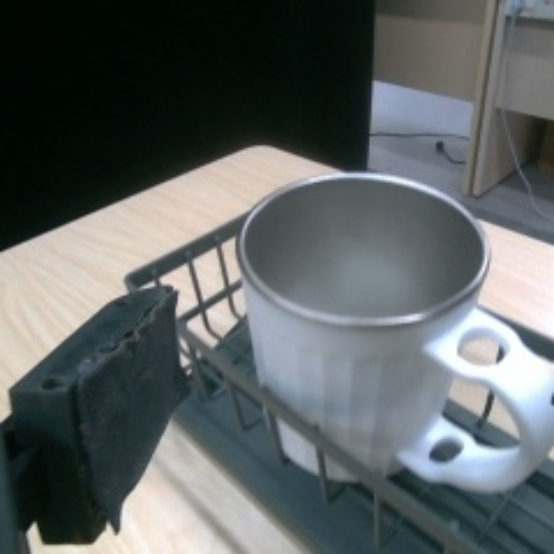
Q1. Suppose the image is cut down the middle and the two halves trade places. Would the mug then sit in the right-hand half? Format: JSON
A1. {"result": "no"}

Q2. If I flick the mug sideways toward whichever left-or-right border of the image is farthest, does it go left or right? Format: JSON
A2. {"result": "left"}

